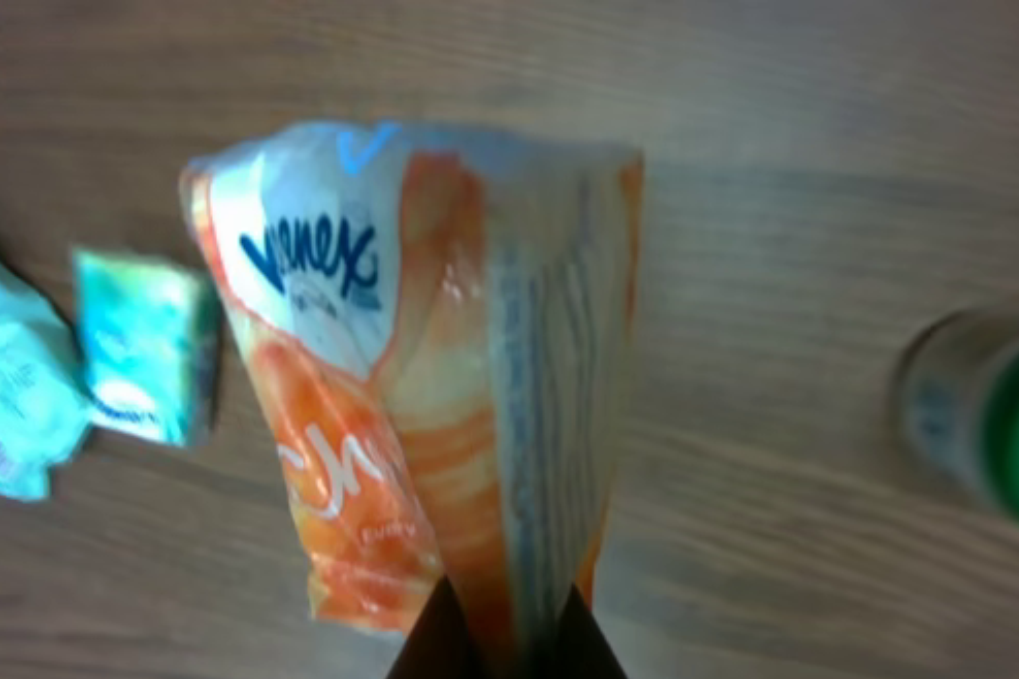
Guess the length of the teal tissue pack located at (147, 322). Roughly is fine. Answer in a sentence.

Measured along its longest side, the teal tissue pack located at (147, 322) is about 0.07 m.

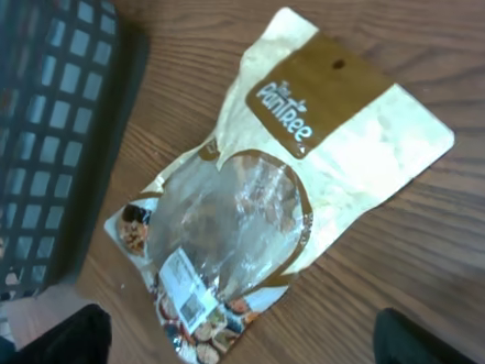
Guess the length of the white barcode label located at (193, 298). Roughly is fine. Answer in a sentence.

Measured along its longest side, the white barcode label located at (193, 298) is about 0.05 m.

